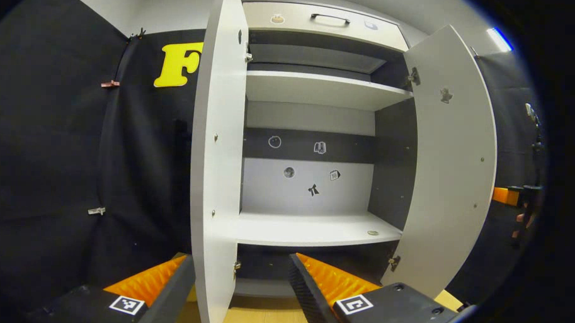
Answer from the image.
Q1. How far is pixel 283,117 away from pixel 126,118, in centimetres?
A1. around 74.6 cm

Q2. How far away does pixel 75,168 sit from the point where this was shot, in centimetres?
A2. around 47.5 cm

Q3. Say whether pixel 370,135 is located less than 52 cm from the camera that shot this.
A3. no

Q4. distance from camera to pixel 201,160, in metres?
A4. around 0.172 m

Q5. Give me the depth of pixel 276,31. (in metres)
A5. around 0.449 m

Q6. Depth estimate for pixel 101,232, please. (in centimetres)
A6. around 60.5 cm

